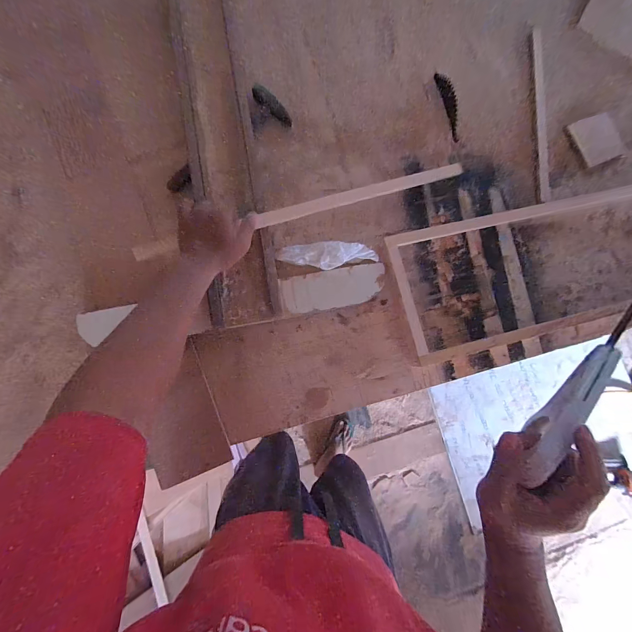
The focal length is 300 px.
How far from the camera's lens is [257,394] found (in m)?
0.54

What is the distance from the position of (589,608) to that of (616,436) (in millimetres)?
679

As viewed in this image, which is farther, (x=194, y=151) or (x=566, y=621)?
(x=566, y=621)

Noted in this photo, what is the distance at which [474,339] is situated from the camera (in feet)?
1.89

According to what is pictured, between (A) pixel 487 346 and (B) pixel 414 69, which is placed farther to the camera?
(B) pixel 414 69

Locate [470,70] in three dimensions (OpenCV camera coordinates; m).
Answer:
(0.336, -0.534, 0.654)

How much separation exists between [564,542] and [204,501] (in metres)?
1.46

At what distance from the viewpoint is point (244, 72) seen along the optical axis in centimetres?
58.4

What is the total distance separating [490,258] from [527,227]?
0.10 meters

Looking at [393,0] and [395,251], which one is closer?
[395,251]

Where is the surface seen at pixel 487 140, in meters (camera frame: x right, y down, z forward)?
(0.370, -0.379, 0.646)

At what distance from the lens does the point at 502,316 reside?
582 millimetres

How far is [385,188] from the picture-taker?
0.59 m

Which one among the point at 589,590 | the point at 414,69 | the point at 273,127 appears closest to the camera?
the point at 273,127

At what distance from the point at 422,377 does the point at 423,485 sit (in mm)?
960

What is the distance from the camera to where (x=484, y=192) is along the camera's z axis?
620 millimetres

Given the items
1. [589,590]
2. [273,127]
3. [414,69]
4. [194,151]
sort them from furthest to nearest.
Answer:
[589,590]
[414,69]
[273,127]
[194,151]

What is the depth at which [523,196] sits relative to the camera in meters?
0.63

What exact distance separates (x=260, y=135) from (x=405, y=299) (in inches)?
16.74

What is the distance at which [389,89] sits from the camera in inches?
26.08

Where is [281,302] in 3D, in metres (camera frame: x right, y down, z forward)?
(-0.061, -0.025, 0.540)

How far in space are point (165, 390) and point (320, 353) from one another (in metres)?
0.28

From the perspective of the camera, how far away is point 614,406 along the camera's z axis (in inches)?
51.15
